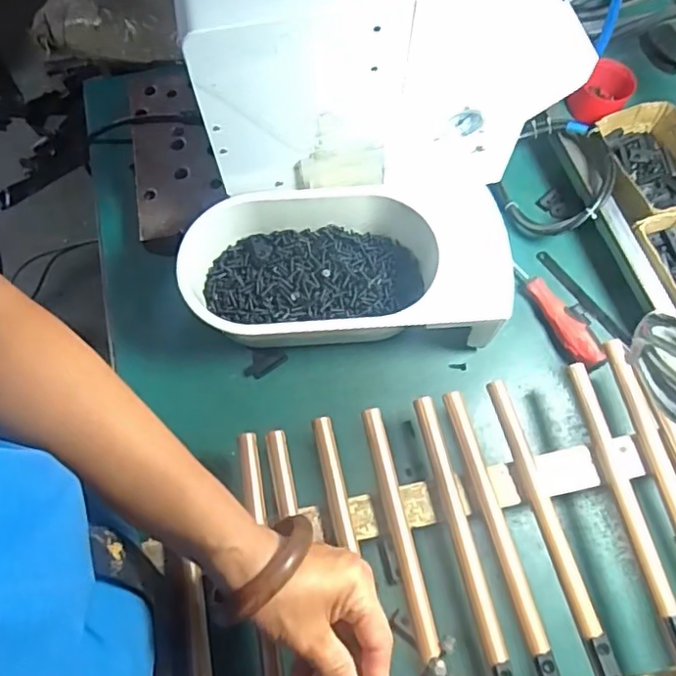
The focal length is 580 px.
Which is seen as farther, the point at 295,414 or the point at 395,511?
the point at 295,414

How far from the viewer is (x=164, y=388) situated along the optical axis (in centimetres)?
60.2

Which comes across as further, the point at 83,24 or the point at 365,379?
the point at 83,24

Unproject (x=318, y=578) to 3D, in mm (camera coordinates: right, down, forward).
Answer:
(-12, 144, 381)

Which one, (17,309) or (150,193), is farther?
(150,193)

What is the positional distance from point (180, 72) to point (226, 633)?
60.0cm

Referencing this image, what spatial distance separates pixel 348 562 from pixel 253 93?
1.133ft

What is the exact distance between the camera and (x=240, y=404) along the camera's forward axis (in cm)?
59.0

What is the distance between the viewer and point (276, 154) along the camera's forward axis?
0.52 metres

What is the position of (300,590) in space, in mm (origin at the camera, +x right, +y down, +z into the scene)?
(-22, 148, 375)

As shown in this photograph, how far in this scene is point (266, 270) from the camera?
0.58 m

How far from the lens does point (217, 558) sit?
1.222 ft

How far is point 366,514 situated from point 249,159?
12.75 inches

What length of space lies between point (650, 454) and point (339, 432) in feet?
0.90

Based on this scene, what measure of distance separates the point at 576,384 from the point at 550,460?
0.07m

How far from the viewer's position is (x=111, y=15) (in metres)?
1.08

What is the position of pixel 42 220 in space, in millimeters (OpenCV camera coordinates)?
(-836, -339, 1635)

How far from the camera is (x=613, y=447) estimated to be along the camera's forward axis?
0.51 meters

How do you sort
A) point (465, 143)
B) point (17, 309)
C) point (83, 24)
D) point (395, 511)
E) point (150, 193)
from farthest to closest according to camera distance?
point (83, 24) → point (150, 193) → point (465, 143) → point (395, 511) → point (17, 309)

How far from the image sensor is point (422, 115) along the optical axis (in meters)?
0.52

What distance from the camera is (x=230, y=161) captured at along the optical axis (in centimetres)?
52.1

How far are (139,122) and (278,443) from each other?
43.2 cm

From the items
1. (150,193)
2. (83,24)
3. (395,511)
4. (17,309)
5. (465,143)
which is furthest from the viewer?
(83,24)
